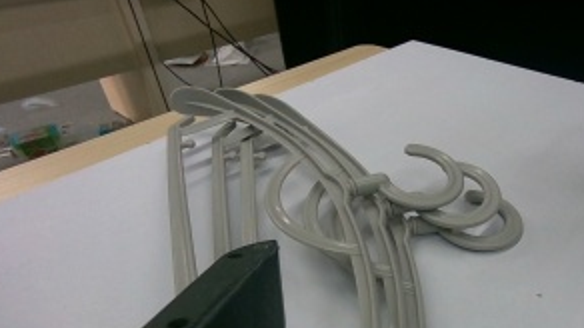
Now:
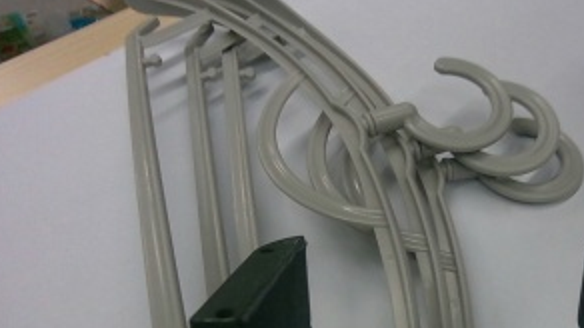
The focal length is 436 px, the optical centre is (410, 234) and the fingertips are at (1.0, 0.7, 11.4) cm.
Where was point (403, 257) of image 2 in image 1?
[372, 280]
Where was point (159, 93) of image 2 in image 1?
[189, 169]
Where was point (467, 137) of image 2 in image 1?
[427, 197]
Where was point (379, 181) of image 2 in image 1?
[357, 227]
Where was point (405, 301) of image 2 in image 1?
[371, 313]
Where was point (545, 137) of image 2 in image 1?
[489, 199]
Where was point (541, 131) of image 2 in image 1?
[486, 195]
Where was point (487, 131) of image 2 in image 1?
[443, 193]
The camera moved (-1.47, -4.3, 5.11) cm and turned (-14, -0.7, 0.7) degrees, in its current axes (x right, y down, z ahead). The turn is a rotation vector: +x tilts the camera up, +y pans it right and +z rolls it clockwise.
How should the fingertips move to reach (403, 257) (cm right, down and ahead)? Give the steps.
Same point in image 1: (372, 280)
Lens distortion: small
Without the rotation = (372, 280) rotated by (14, 0.7, -0.7) degrees = (377, 173)
Parallax in y = 173 - 257 = -84 px
Pixels from centre = 173 - 234 = -61 px
Depth = (focal length * move down - pixels from centre * move ahead) / parallax = (436 * (-4.3) - (-61) * 5.11) / (-84) = (-1874.8 - (-311.71)) / (-84) = -1563.09 / (-84) = 18.6 cm
Right of the camera = (x - centre x) * depth / focal length = (403 - 410) * 18.6 / 436 = -0.3 cm
Down from the camera = (y - centre y) * depth / focal length = (257 - 234) * 18.6 / 436 = 1.0 cm
Offset = (right, down, depth) - fingertips = (-0.3, 1.0, 18.6) - (1.0, 0.7, 11.4) = (-1.3, 0.3, 7.2) cm
Between the fingers? no
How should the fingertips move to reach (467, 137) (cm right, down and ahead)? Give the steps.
Same point in image 1: (427, 197)
Lens distortion: small
Without the rotation = (427, 197) rotated by (14, 0.7, -0.7) degrees = (432, 85)
Parallax in y = 85 - 137 = -52 px
Pixels from centre = 85 - 234 = -149 px
Depth = (focal length * move down - pixels from centre * move ahead) / parallax = (436 * (-4.3) - (-149) * 5.11) / (-52) = (-1874.8 - (-761.39)) / (-52) = -1113.41 / (-52) = 21.4 cm
Right of the camera = (x - centre x) * depth / focal length = (467 - 410) * 21.4 / 436 = 2.8 cm
Down from the camera = (y - centre y) * depth / focal length = (137 - 234) * 21.4 / 436 = -4.8 cm
Offset = (right, down, depth) - fingertips = (2.8, -4.8, 21.4) - (1.0, 0.7, 11.4) = (1.8, -5.5, 10.0) cm
Between the fingers? no
